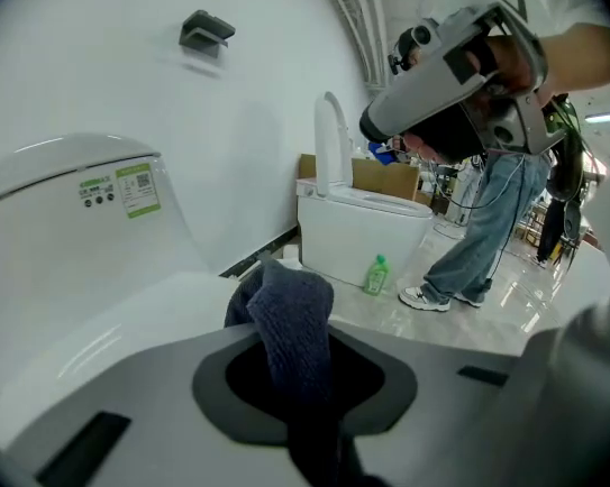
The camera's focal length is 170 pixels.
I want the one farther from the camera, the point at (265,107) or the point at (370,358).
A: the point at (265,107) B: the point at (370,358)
A
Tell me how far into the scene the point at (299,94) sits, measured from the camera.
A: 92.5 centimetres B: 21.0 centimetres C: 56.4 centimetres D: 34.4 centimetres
A
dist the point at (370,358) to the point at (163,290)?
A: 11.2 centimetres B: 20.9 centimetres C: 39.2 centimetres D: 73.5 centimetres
B
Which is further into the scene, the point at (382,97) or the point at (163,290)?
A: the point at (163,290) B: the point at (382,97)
A
